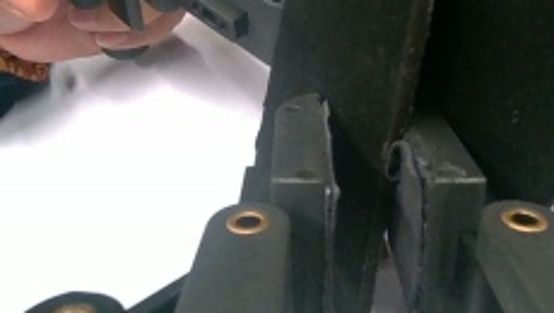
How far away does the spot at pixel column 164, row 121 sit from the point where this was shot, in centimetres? 22.7 centimetres.
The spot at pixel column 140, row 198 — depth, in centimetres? 20.4 centimetres.
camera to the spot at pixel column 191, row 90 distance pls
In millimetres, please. 233 millimetres.
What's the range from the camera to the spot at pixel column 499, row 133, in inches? 3.7 inches.
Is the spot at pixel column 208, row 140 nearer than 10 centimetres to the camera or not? No.
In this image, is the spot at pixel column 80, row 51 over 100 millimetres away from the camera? Yes.
